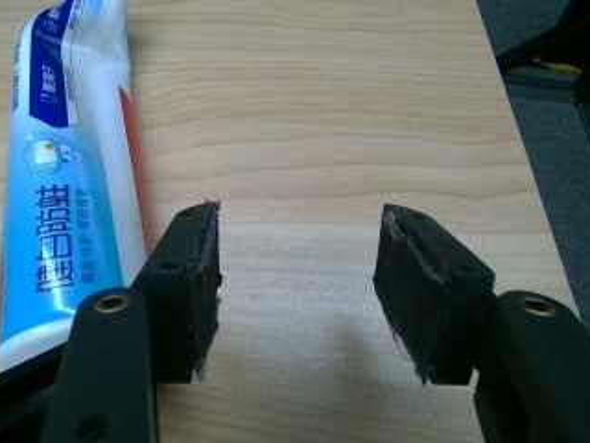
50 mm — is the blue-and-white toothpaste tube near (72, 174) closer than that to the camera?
no
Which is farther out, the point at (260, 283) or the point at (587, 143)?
the point at (587, 143)
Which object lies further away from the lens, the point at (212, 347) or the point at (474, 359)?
the point at (212, 347)
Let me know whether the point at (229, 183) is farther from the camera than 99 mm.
yes
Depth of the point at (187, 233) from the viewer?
85 mm
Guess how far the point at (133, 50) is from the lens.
195 mm
